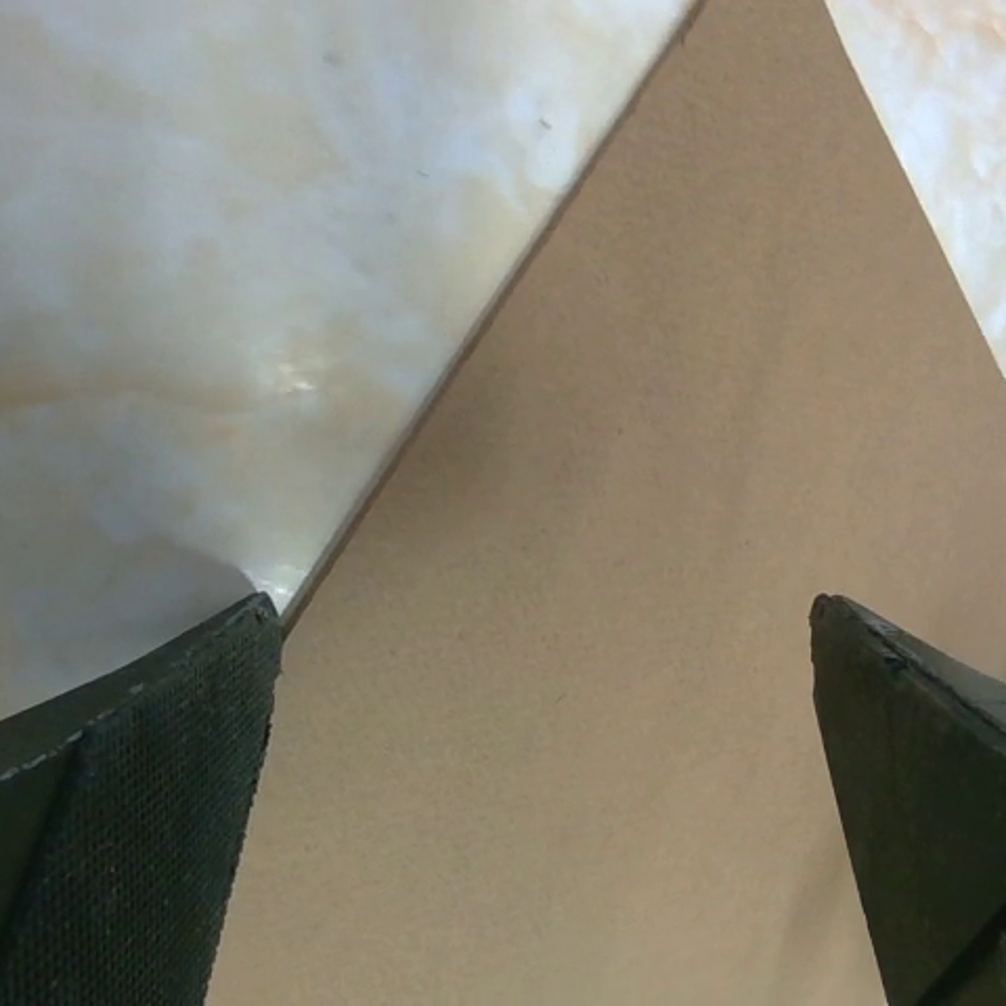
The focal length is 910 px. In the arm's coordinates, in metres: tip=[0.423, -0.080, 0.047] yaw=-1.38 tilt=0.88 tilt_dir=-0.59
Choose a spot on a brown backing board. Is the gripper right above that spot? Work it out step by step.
Brown backing board: at (724, 439)
Going straight down, the gripper lands at: (439, 570)
Gap right in the image ≈ 0.080 m
Gap up in the image ≈ 0.014 m
Image right, in the arm's axes = (cos(yaw), sin(yaw)) = (cos(-1.38), sin(-1.38)) = (0.190, -0.982)
Image up, in the arm's axes = (-sin(yaw), cos(yaw)) = (0.982, 0.190)
Move = gap right × image right + gap up × image up = 0.080 × (0.190, -0.982) + 0.014 × (0.982, 0.190) = (0.029, -0.076) m
New position = tip + move = (0.423, -0.080) + (0.029, -0.076) = (0.452, -0.156) m
Distance to move = √(0.029² + (-0.076)²) = 0.081 m
Lined up (within 0.02 m)? 0.081 ≥ 0.02, so no
